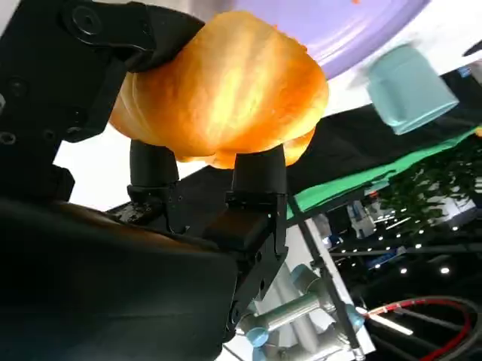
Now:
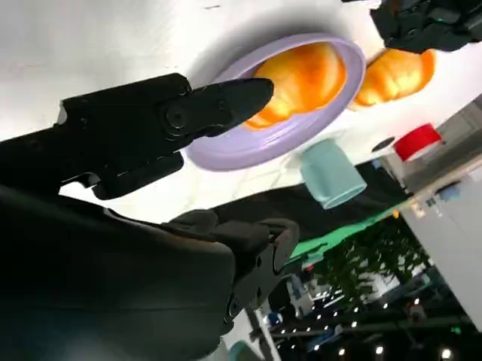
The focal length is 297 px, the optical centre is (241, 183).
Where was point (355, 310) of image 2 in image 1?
[421, 232]
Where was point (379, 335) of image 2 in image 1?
[447, 255]
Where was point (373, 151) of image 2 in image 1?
[464, 55]
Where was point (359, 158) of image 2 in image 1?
[446, 66]
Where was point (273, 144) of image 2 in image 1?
[333, 59]
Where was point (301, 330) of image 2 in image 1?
[362, 250]
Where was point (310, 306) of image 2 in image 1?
[372, 228]
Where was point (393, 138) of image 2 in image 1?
out of view
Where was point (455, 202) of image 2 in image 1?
out of view
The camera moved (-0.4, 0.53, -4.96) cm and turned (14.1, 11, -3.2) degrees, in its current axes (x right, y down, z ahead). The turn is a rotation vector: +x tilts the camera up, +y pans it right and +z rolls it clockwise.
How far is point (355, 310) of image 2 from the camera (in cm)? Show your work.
Match in image 1: (421, 232)
Lens distortion: small
With the camera's turn undone = (421, 232) rotated by (-14.1, -11, 3.2) degrees = (355, 312)
Disparity in y = 312 − 310 = 2 px, too small to triangulate
Depth by eye ≈ 453.5 cm
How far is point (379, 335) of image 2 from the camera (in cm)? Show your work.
Match in image 1: (447, 255)
Lens distortion: small
With the camera's turn undone = (447, 255) rotated by (-14.1, -11, 3.2) degrees = (380, 336)
Disparity in x = 380 − 379 = 1 px, too small to triangulate
Depth by eye ≈ 433.9 cm
